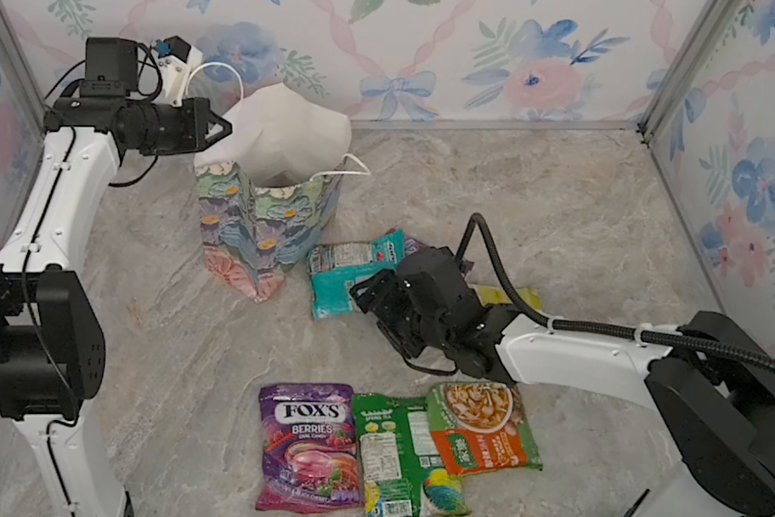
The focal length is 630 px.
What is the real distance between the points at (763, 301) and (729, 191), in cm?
19.0
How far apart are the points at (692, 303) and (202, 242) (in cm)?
76.8
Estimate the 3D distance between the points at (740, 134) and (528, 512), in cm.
68.2
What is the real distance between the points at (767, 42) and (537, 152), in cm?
38.4
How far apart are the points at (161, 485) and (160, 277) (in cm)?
31.4
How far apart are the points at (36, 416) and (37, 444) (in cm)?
3.6
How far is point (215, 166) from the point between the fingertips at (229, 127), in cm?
8.4
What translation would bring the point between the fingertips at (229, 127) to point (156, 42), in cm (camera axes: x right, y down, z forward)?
-7.9, -9.7, -9.1
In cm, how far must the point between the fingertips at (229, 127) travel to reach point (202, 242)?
18.6
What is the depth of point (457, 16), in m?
1.090
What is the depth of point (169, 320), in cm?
97.2
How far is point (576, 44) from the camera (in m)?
1.136
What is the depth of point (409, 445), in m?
0.827
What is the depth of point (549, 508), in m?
0.808
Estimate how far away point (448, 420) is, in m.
0.850
